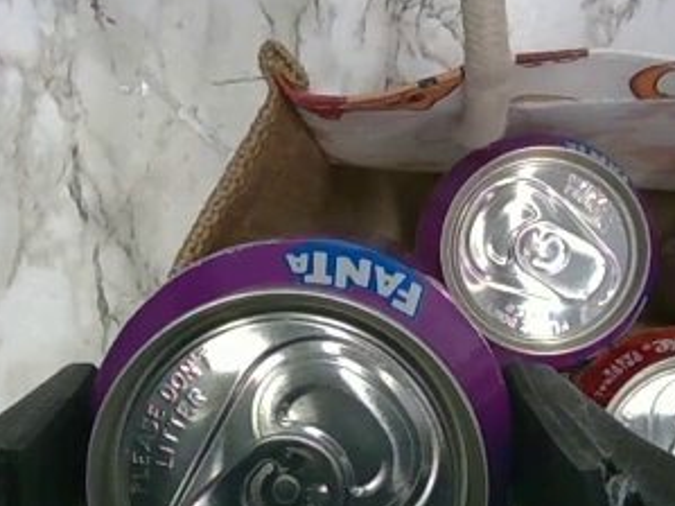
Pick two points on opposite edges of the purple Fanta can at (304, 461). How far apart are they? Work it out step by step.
Actual size ~ 5.7 cm
Edge pixels: (89, 461), (506, 461)
Size in pixels = 506 - 89 = 417 px
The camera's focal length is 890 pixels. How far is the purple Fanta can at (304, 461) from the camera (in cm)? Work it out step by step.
Depth = focal length * actual size / size in pixels = 890 * 5.7 / 417 = 12.2 cm
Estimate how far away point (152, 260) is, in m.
0.35
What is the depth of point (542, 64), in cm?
19.5
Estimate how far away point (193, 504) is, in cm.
11.8
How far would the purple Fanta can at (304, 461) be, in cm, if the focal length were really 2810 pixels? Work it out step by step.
Depth = focal length * actual size / size in pixels = 2810 * 5.7 / 417 = 38.4 cm
